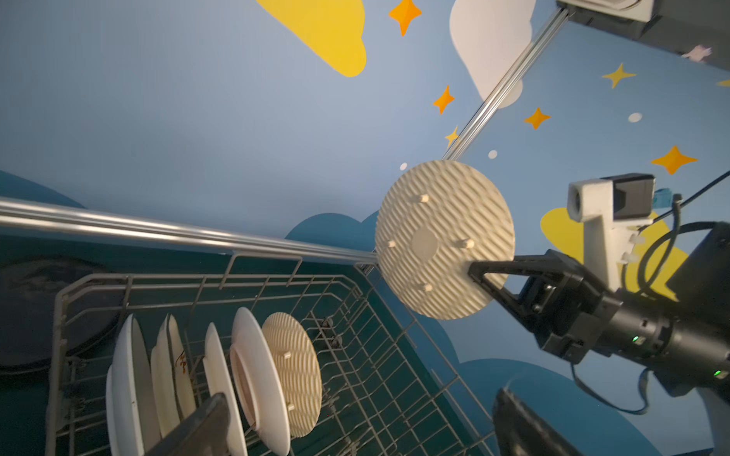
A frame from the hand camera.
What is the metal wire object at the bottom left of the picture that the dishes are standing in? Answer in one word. Rack
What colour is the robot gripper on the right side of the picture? The gripper is black.
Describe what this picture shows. A black robot gripper holds a round, ridged cream disc near a metal wire rack with several dishes in it, in front of a blue wall painted with stars and rounded shapes.
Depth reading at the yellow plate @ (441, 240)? Maybe 28.7 cm.
